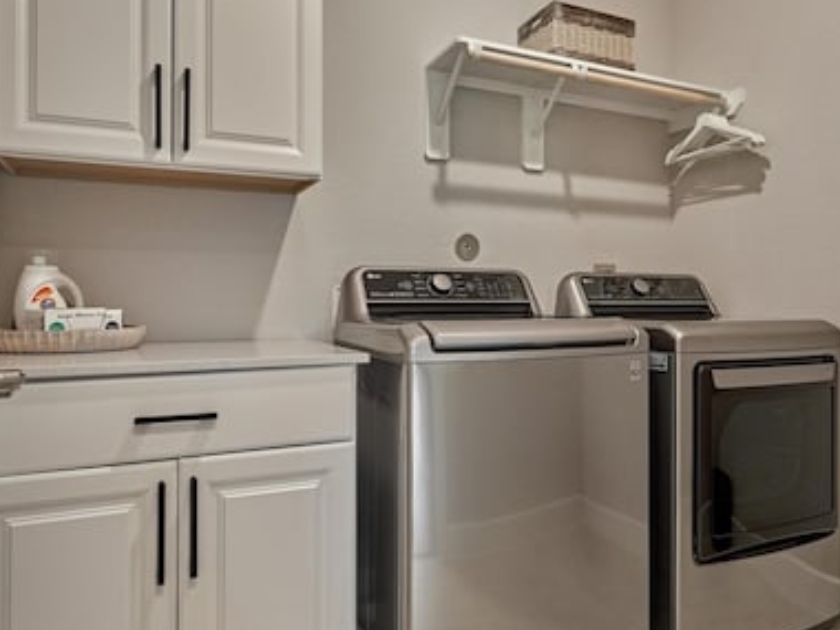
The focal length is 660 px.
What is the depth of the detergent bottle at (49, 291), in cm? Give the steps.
Endpoints: (39, 253), (39, 329)
True size ≈ 18.6 cm
Apparent size = 329 − 253 = 76 px
Depth = focal length × true size / apparent size = 660 × 18.6 / 76 = 161.5 cm
